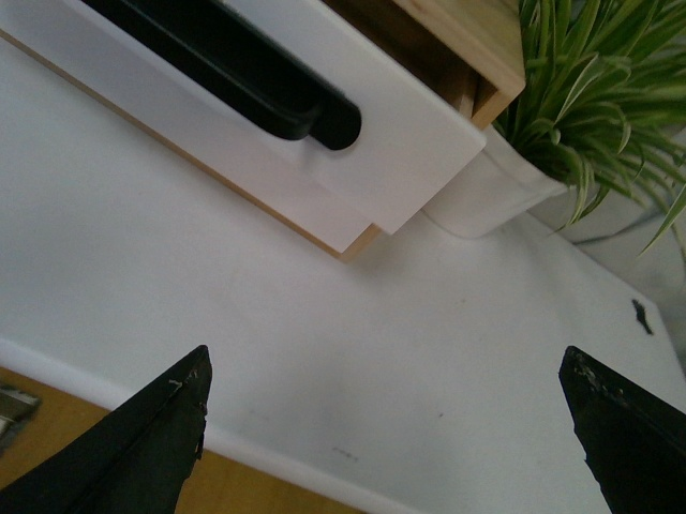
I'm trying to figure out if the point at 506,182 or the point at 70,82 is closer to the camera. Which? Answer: the point at 70,82
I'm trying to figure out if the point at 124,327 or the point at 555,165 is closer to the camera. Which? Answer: the point at 124,327
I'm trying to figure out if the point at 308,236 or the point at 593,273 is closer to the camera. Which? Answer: the point at 308,236
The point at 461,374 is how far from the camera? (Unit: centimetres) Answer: Somewhere near 40.2 centimetres.
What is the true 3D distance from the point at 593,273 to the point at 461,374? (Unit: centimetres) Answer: I'd say 41.2 centimetres.
